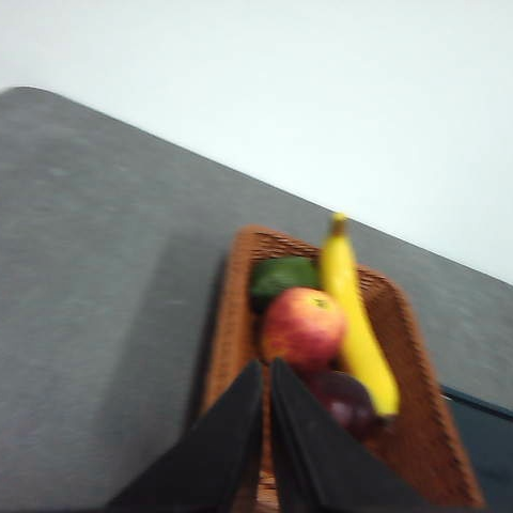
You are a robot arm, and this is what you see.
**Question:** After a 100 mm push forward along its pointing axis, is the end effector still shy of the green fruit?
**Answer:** yes

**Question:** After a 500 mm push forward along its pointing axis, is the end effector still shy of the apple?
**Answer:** no

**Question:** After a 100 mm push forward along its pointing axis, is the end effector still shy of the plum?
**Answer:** yes

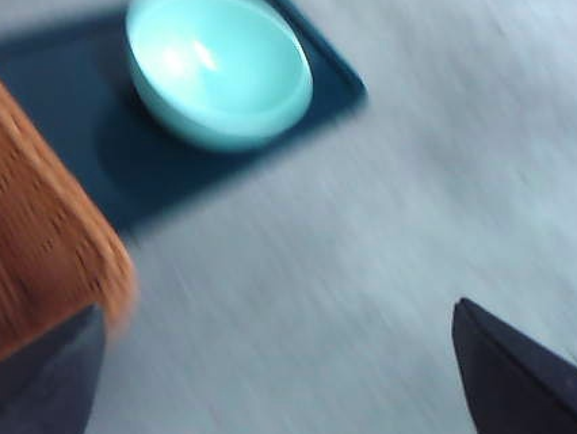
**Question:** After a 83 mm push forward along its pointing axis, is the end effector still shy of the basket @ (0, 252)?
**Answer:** yes

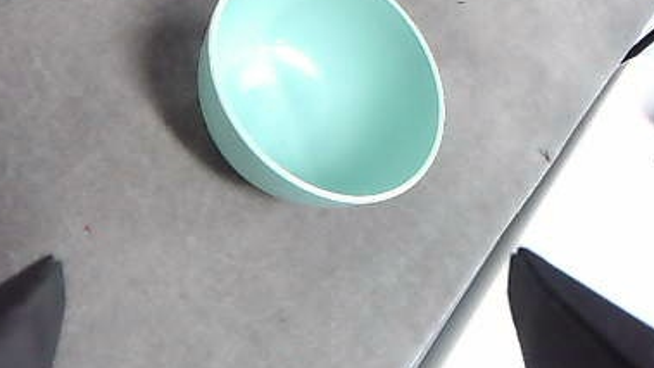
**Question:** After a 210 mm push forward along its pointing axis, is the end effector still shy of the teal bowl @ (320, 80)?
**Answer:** yes

